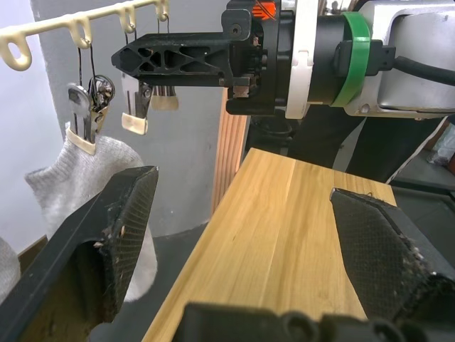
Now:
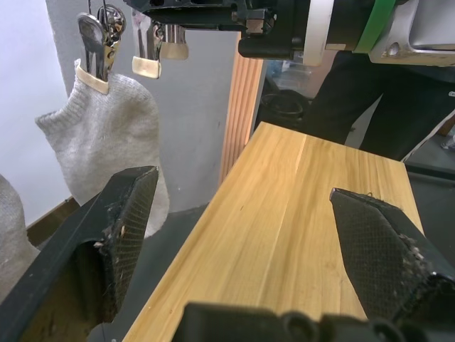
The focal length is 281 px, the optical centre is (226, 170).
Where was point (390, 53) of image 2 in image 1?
[362, 111]
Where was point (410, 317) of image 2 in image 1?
on the gripper
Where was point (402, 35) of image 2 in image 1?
[372, 98]
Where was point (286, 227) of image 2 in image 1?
[279, 256]
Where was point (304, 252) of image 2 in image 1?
[297, 282]
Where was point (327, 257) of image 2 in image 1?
[319, 286]
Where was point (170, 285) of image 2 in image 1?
[165, 322]
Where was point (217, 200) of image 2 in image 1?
[209, 231]
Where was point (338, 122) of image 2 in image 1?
[326, 144]
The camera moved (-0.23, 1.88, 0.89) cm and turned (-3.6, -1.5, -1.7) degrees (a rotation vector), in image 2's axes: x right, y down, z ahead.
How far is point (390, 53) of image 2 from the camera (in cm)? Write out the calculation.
Same point in image 1: (362, 111)
Lens distortion: small
With the camera's turn undone = (362, 111) rotated by (3.6, 1.5, 1.7) degrees = (375, 96)
Disparity in y = 96 - 53 = 43 px
Pixels from centre = 96 - 170 = -74 px
Depth = (focal length * move down - pixels from centre * move ahead) / disparity = (281 * 1.88 - (-74) * 0.89) / 43 = (528.28 - (-65.86)) / 43 = 594.14 / 43 = 13.8 cm
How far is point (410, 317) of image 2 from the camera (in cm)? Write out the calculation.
Same point in image 1: it moves with the camera, so can't triangulate
Depth ≈ 6.4 cm
